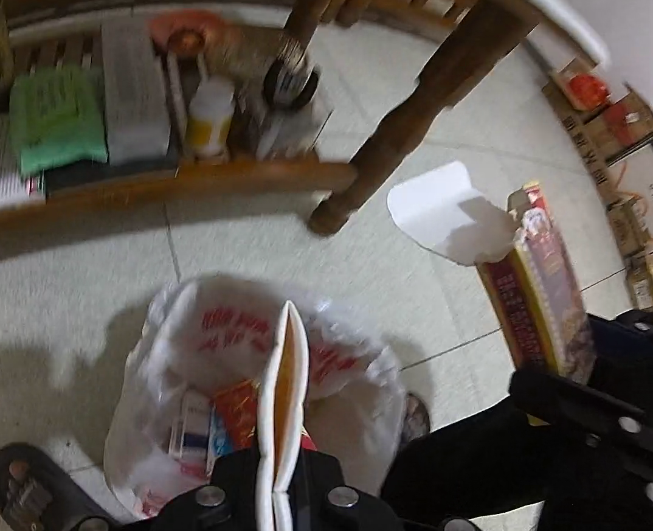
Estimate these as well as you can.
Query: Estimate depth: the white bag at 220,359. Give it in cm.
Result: 40.4 centimetres.
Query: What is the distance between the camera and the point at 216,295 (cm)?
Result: 32.1 centimetres.
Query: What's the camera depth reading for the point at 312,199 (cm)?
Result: 67.2 centimetres.
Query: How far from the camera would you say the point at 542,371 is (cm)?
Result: 10.7 centimetres.
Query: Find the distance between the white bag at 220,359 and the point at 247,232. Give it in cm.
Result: 24.8 centimetres.
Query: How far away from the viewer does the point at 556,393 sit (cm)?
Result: 10.1 centimetres.
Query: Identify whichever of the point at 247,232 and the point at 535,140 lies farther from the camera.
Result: The point at 535,140.
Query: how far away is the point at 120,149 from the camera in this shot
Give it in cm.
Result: 33.0 centimetres.
